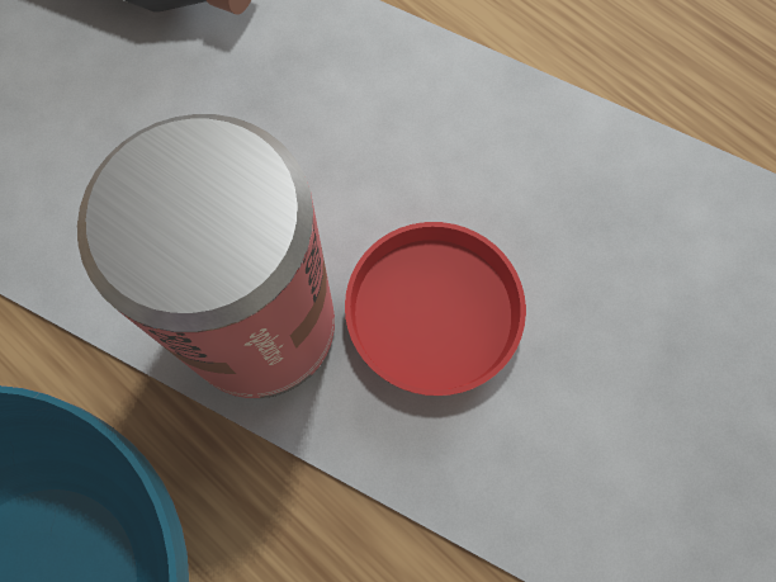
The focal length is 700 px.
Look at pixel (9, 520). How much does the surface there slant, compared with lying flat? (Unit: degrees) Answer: 0 deg
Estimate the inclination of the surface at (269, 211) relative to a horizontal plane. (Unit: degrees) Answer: 0 deg
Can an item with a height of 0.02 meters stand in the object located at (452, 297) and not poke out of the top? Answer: no
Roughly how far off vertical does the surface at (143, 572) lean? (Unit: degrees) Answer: 51 deg
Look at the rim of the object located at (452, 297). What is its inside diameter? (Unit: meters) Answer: 0.07 meters
